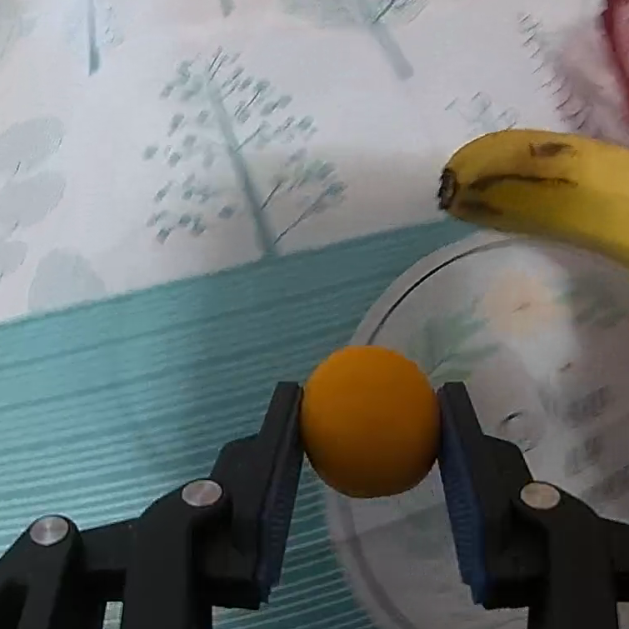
The small orange citrus at 371,406 width?
about 3.0 centimeters
Now find how far the small orange citrus at 371,406 is from the banana at 598,196.
about 7.5 centimeters
In this picture, how far from the camera is the banana?
about 11.8 centimeters
